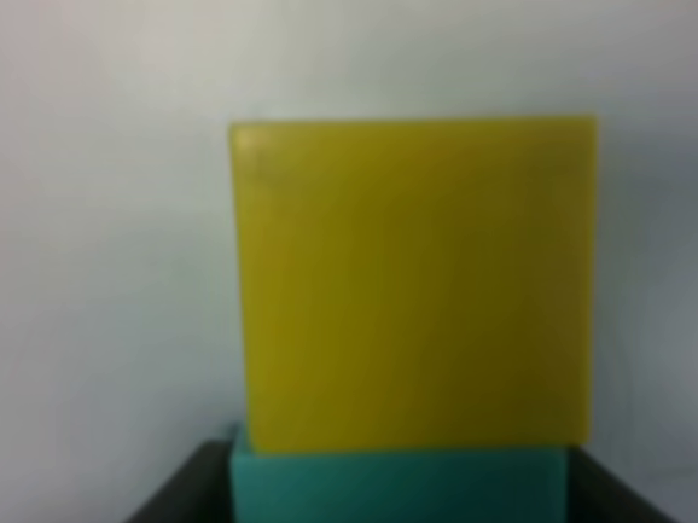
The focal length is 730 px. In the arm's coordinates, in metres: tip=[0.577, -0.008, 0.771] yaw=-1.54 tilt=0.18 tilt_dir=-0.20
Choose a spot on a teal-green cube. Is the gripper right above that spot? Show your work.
Teal-green cube: at (396, 509)
Going straight down, the gripper lands at: (365, 469)
Error right in the picture ≈ 0.002 m
Error up in the picture ≈ 0.007 m (measured parallel to the ground, though from here the point appears below the landing spot)
Picture right, in the arm's axes = (cos(yaw), sin(yaw)) = (cos(-1.54), sin(-1.54)) = (0.031, -1.000)
Picture up, in the arm's axes = (-sin(yaw), cos(yaw)) = (1.000, 0.031)
Move = error right · picture right + error up · picture up = 0.002 · (0.031, -1.000) + 0.007 · (1.000, 0.031) = (0.007, -0.002) m
New position = tip + move = (0.577, -0.008) + (0.007, -0.002) = (0.584, -0.010) m
Length of the move = √(0.007² + (-0.002)²) = 0.007 m
Lined up (within 0.02 m)? 0.007 < 0.02, so yes
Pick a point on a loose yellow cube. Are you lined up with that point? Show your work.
Loose yellow cube: at (414, 279)
Going straight down, the gripper lands at: (365, 469)
Error right in the picture ≈ 0.003 m
Error up in the picture ≈ 0.037 m
Picture right, in the arm's axes = (cos(yaw), sin(yaw)) = (cos(-1.54), sin(-1.54)) = (0.031, -1.000)
Picture up, in the arm's axes = (-sin(yaw), cos(yaw)) = (1.000, 0.031)
Move = error right · picture right + error up · picture up = 0.003 · (0.031, -1.000) + 0.037 · (1.000, 0.031) = (0.037, -0.002) m
New position = tip + move = (0.577, -0.008) + (0.037, -0.002) = (0.614, -0.010) m
Length of the move = √(0.037² + (-0.002)²) = 0.037 m
Lined up (within 0.02 m)? 0.037 ≥ 0.02, so no
